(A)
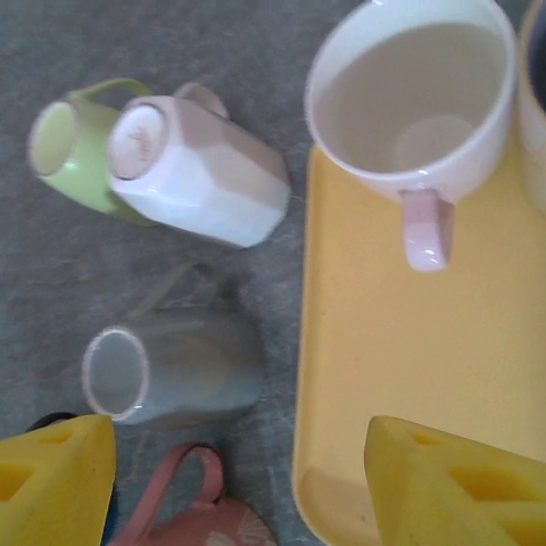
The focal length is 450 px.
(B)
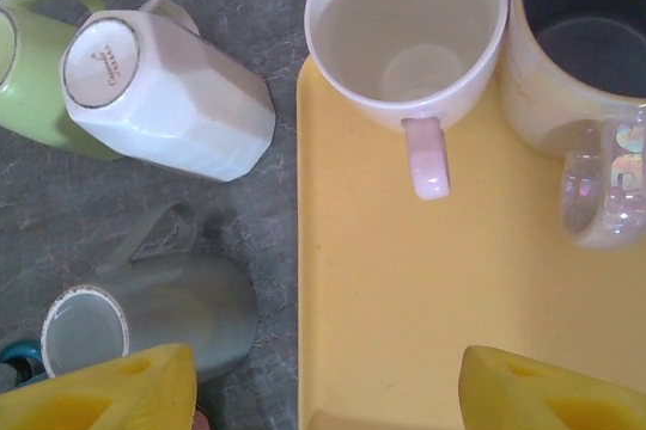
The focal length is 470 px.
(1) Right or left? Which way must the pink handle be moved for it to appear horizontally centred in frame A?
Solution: Right
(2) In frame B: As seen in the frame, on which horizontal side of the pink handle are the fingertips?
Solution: Left
